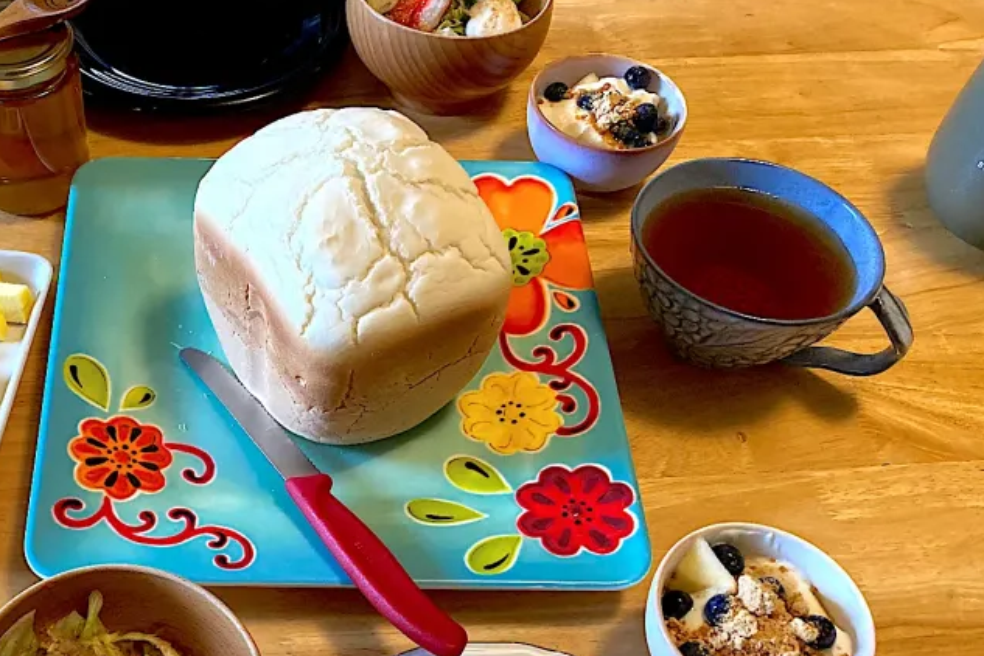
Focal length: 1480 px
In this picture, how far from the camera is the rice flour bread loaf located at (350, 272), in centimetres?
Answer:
59.2 centimetres
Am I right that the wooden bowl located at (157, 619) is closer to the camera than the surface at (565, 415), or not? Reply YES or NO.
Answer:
YES
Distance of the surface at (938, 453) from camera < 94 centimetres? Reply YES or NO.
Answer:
YES
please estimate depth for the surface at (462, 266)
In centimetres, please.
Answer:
60.2 centimetres
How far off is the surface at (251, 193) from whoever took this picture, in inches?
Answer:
24.6 inches
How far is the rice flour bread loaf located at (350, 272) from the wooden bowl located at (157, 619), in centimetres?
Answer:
15.9 centimetres
